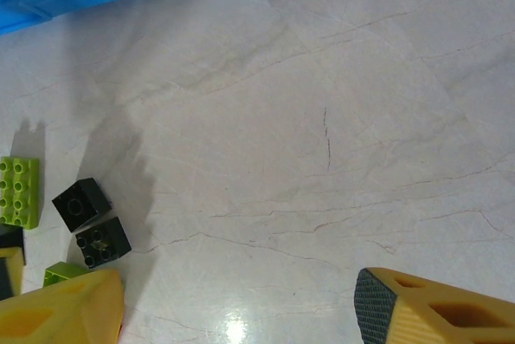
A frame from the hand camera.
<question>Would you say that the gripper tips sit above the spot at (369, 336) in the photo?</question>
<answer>yes</answer>
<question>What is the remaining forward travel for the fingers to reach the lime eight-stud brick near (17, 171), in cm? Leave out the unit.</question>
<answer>19</answer>
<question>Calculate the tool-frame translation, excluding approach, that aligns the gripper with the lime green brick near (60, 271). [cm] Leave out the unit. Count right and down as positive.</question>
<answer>[-15, 14]</answer>
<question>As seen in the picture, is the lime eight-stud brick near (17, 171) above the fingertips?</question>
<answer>yes</answer>
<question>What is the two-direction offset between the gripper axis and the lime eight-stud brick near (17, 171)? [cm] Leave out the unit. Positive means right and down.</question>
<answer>[-19, 7]</answer>
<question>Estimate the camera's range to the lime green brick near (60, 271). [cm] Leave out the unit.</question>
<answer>28</answer>
